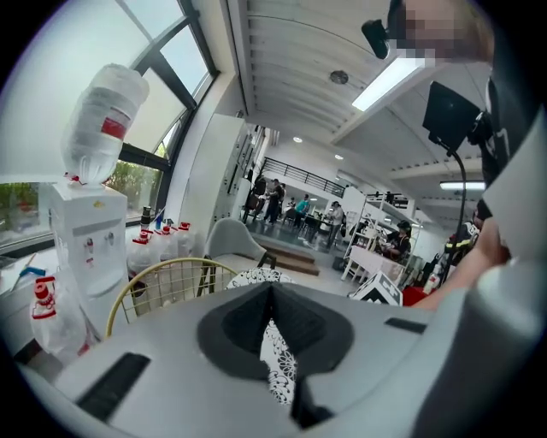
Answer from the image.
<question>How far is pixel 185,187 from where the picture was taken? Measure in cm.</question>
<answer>130.4cm</answer>
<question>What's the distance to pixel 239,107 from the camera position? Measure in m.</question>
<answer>1.777m</answer>
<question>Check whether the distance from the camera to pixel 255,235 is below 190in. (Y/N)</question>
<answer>Y</answer>
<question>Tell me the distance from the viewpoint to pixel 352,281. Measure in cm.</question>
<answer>234.9cm</answer>
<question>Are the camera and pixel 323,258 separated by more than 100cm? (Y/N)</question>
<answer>Y</answer>
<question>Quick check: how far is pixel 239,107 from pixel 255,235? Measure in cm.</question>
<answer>248.3cm</answer>
